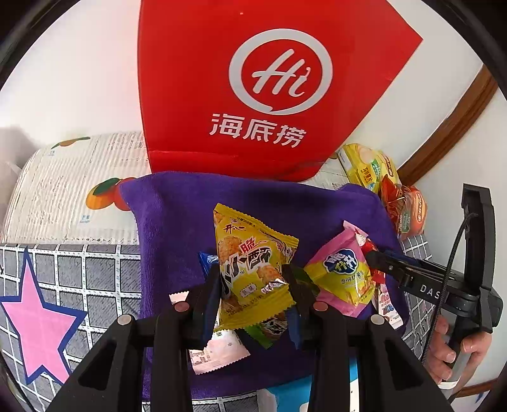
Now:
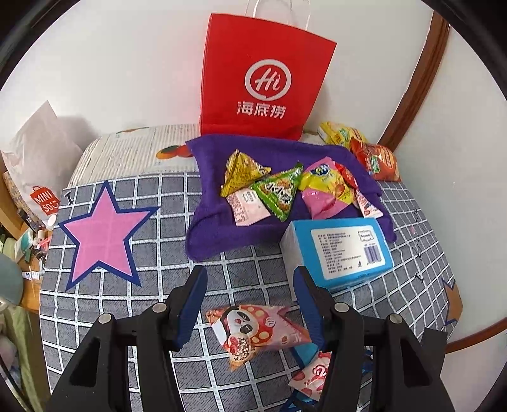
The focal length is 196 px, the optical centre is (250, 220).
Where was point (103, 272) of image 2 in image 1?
[50, 380]
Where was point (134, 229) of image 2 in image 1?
[65, 339]
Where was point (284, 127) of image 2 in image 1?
[293, 161]
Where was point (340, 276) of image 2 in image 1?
out of view
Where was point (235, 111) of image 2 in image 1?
[207, 130]
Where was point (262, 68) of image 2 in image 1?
[272, 48]
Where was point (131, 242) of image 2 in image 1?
[67, 357]
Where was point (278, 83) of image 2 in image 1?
[304, 84]
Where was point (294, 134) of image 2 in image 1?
[306, 170]
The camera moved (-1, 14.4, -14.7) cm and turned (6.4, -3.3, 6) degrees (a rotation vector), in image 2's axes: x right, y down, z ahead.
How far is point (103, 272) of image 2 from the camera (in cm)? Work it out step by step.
Same point in image 1: (50, 380)
Lens distortion: too large to triangulate
Depth ≈ 19.8 cm
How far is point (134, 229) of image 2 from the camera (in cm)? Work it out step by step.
Same point in image 1: (65, 339)
Lens distortion: too large to triangulate
Depth ≈ 24.3 cm
